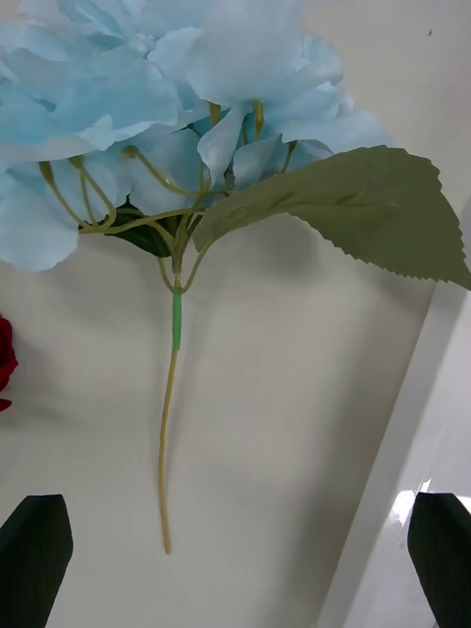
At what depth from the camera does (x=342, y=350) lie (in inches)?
7.94

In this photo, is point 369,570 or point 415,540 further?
point 369,570

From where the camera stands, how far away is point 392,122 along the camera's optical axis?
17.4cm

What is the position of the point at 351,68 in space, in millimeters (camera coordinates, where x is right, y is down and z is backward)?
(54, -110, -170)

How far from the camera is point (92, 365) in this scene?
212mm

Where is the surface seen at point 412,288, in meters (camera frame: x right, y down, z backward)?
(0.091, -0.013, -0.192)

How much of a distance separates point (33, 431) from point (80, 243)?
4.52 inches

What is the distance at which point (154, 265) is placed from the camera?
197 millimetres

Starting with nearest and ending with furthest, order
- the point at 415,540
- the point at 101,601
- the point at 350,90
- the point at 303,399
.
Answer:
the point at 415,540
the point at 350,90
the point at 303,399
the point at 101,601

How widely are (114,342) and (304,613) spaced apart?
0.695 feet

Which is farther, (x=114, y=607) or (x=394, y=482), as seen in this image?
(x=114, y=607)

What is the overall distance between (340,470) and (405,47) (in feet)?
0.697

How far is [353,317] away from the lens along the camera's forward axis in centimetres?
19.7

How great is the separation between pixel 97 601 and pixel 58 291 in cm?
20.8

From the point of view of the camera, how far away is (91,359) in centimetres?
21.1

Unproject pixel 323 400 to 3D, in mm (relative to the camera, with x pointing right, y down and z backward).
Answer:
(50, 46, -209)

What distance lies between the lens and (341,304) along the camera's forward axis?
0.642ft

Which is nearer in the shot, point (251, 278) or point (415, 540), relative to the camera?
point (415, 540)

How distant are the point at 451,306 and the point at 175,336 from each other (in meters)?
0.142

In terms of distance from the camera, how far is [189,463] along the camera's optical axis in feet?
0.732

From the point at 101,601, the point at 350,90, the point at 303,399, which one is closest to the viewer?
the point at 350,90

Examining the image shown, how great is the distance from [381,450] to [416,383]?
0.143ft

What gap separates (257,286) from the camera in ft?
0.643
